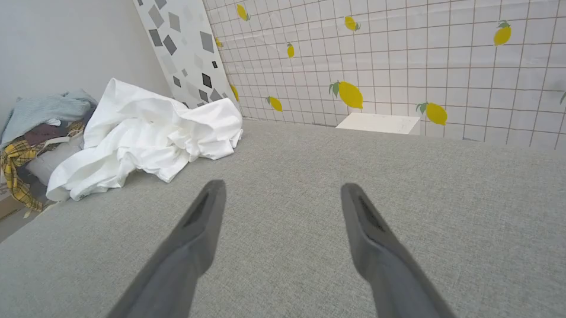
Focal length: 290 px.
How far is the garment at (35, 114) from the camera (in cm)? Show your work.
Actual size ≈ 39.3 cm
Edge pixels: (4, 127), (87, 94)
Apparent size = sqrt((87 - 4)^2 + (127 - 94)^2) = 89 px
Depth = focal length * actual size / apparent size = 290 * 39.3 / 89 = 128.1 cm
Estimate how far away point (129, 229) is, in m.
0.329
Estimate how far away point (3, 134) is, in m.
1.381
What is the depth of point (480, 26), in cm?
63.1
